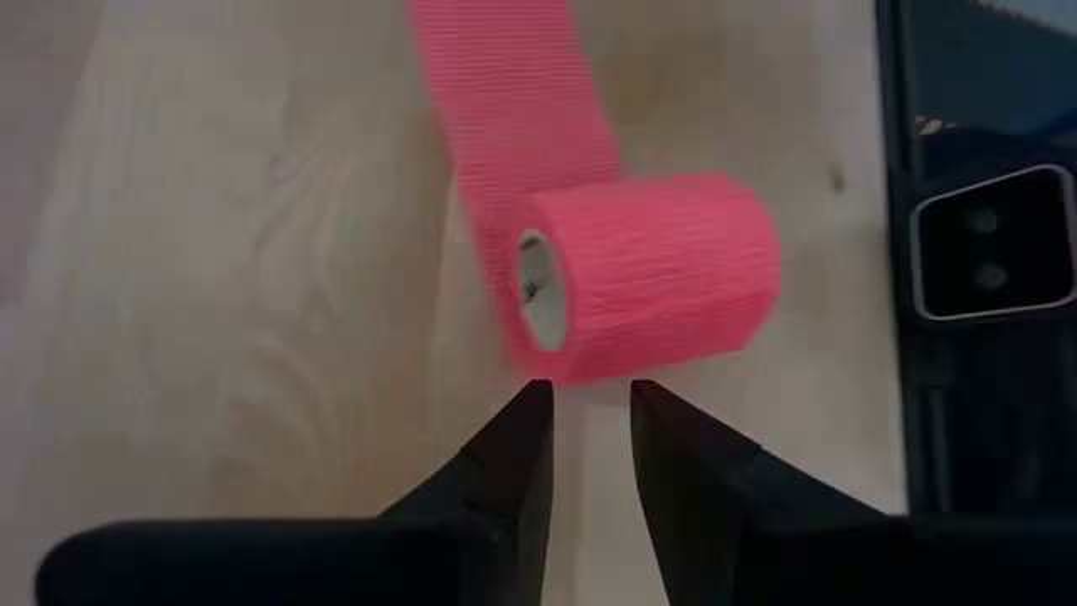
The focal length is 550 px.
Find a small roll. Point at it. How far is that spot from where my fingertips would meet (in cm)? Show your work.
Where the fingertips would meet: pixel (592, 403), depth ≈ 11.0 cm
Small roll: pixel (645, 258), depth ≈ 11.3 cm
Ahead = object depth − fingertip depth = 11.3 − 11.0 = 0.3 cm
Right of the fingertips ≈ 1.1 cm
Down from the fingertips ≈ -2.9 cm
Straight-line distance = √(ahead² + right² + down²) = √(0.3² + 1.1² + (-2.9)²) = 3.1 cm
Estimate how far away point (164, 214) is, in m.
0.125
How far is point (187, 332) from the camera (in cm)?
12.3
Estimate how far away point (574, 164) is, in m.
0.161
